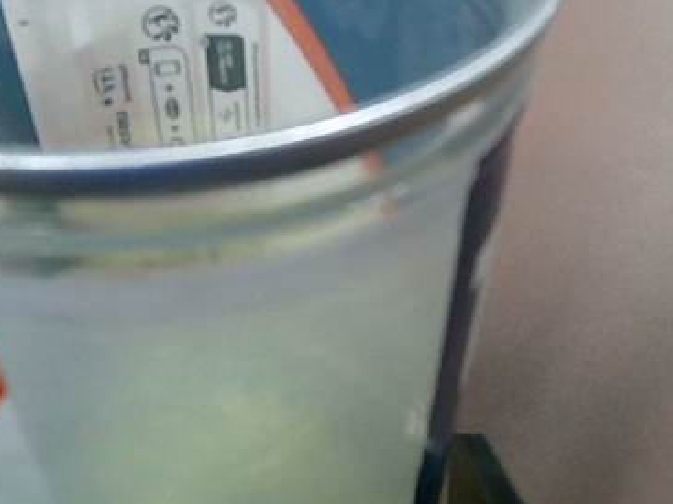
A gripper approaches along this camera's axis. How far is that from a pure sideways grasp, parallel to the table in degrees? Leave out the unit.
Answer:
43
